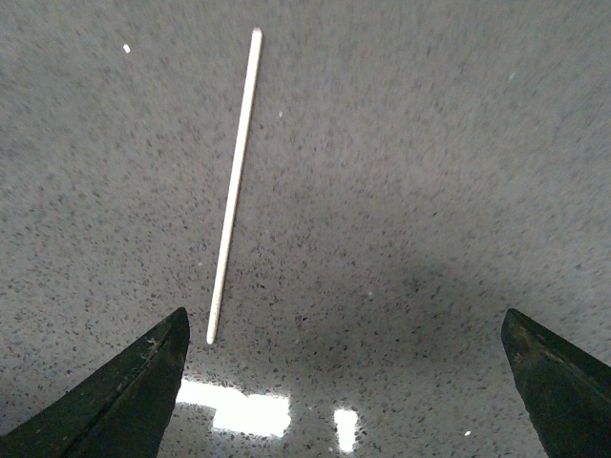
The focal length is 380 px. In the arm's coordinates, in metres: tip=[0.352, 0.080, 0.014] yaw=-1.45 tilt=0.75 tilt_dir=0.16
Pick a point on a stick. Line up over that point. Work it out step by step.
Stick: pixel (234, 185)
Where the gripper would land: (324, 319)
Error right in the image ≈ -0.058 m
Error up in the image ≈ 0.084 m
Image right, in the arm's axes = (cos(yaw), sin(yaw)) = (cos(-1.45), sin(-1.45)) = (0.121, -0.993)
Image up, in the arm's axes = (-sin(yaw), cos(yaw)) = (0.993, 0.121)
Move = error right × image right + error up × image up = -0.058 × (0.121, -0.993) + 0.084 × (0.993, 0.121) = (0.076, 0.068) m
Goal = tip + move = (0.352, 0.080) + (0.076, 0.068) = (0.428, 0.148) m
Length of the move = √(0.076² + 0.068²) = 0.102 m
Lined up already (within 0.02 m)? 0.102 ≥ 0.02, so no
